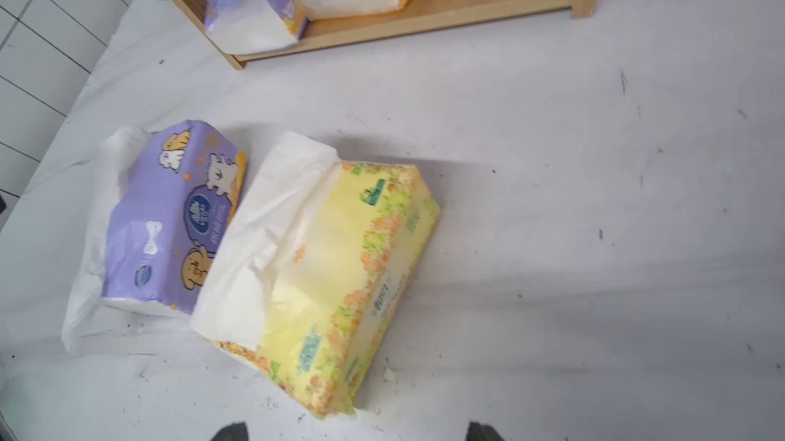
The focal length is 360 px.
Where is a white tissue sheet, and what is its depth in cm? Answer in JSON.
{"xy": [289, 187], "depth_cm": 20.5}
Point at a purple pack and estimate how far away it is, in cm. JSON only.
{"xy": [173, 209], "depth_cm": 25.1}
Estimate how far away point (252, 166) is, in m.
0.325
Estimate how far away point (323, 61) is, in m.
0.335
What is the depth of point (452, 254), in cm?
21.3
